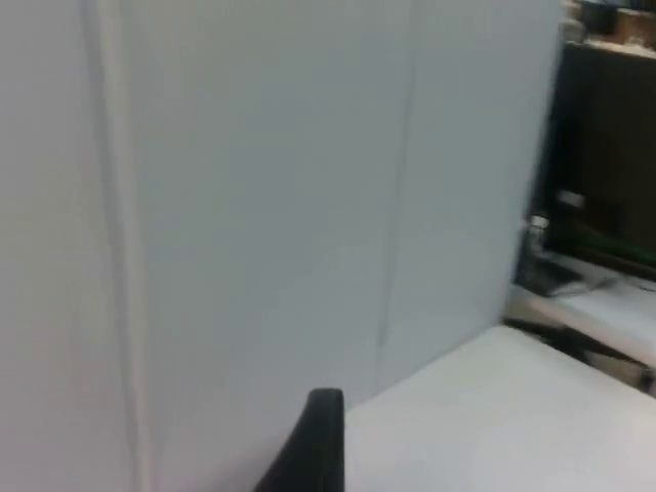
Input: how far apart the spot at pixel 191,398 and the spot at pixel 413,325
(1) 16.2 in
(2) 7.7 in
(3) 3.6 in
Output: 1
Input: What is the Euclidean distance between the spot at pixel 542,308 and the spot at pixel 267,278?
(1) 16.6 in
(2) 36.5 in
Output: 2
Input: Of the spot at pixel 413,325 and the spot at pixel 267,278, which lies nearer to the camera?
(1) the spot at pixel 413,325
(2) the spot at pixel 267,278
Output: 2
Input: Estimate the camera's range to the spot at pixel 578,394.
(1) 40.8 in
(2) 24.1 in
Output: 1
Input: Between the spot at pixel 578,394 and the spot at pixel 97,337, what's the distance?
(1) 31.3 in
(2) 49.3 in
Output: 1
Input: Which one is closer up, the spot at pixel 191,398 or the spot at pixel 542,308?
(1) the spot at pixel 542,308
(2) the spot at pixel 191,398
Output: 2
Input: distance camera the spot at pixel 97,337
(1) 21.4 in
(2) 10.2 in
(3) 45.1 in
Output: 1
